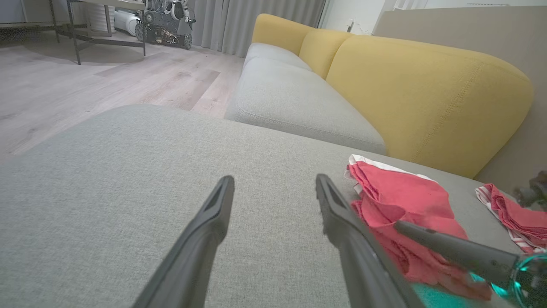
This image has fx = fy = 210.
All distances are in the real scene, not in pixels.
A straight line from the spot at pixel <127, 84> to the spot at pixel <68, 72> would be 1.3 feet long.
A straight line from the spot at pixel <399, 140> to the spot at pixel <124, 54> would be 7.8 feet long.
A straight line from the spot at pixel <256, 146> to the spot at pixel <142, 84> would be 4.8 feet long.
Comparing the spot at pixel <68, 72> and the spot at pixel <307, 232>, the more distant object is the spot at pixel <68, 72>.
